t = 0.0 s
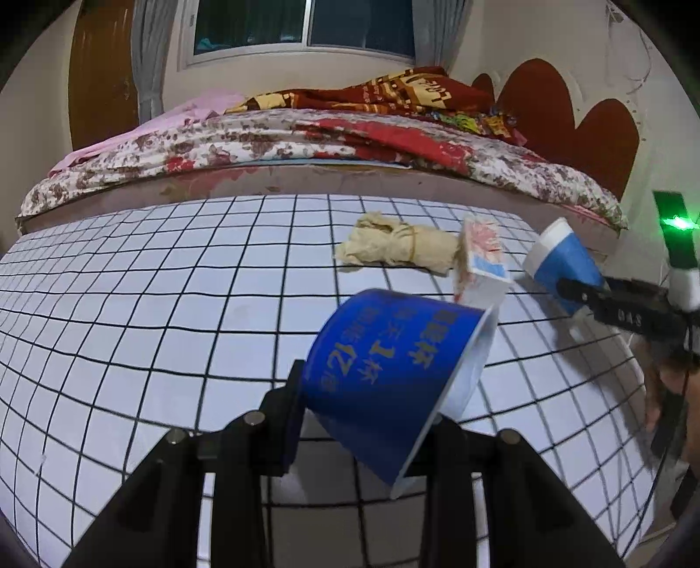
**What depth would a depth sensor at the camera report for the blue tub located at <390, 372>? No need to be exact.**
~80 mm

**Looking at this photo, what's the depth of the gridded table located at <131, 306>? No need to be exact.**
~183 mm

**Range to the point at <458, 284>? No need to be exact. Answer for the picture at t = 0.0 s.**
~207 mm

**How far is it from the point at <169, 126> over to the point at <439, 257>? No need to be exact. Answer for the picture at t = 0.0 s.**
~730 mm

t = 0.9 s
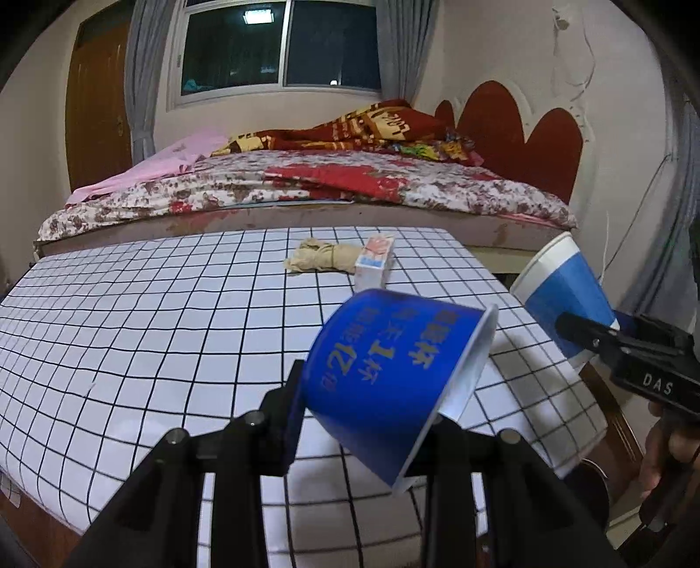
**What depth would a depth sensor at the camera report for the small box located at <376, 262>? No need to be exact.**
~324 mm

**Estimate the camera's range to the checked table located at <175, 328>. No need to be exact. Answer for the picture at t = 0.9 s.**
~277 mm

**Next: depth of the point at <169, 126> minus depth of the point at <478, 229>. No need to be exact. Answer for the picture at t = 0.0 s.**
~268 mm

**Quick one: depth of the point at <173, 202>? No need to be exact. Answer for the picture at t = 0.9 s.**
~493 mm

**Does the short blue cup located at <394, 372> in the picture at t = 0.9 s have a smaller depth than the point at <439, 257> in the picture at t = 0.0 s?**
yes

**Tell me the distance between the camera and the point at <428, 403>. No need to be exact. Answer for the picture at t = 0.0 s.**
~69 mm

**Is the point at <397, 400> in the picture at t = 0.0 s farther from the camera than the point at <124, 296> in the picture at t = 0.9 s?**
no

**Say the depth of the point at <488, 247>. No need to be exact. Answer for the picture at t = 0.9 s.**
~714 mm

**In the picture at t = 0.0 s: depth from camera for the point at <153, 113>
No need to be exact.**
~1102 mm

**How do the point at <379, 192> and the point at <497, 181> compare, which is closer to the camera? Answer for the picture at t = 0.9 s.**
the point at <379, 192>

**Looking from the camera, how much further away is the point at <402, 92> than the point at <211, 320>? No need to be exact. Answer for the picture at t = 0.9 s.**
~1203 mm

